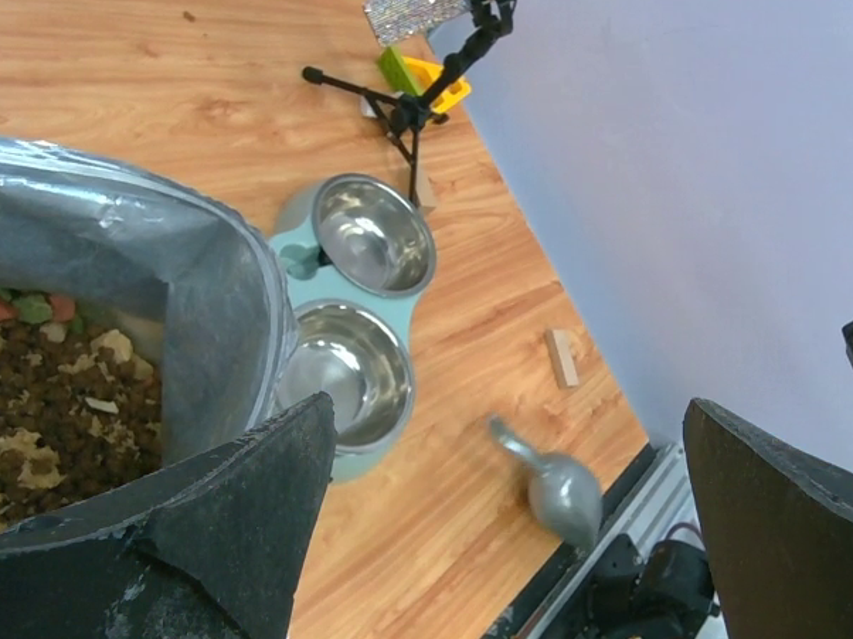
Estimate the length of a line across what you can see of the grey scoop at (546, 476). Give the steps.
Real size: about 6.2 cm
Edge pixels: (529, 501), (562, 454)
Apparent size = sqrt((562 - 529)^2 + (501 - 454)^2) = 57 px
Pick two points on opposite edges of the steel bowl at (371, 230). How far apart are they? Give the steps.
Real size: about 13.3 cm
Edge pixels: (322, 184), (424, 287)
Apparent size = sqrt((424 - 322)^2 + (287 - 184)^2) = 145 px
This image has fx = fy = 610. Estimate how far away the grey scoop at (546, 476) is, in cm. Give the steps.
Depth = focal length * real size / apparent size = 610 * 6.2 / 57 = 66.4 cm
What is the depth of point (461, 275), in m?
0.725
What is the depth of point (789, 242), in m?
0.721
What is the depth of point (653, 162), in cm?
77.9
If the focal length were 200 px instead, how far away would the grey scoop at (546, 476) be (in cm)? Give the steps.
Depth = focal length * real size / apparent size = 200 * 6.2 / 57 = 21.8 cm
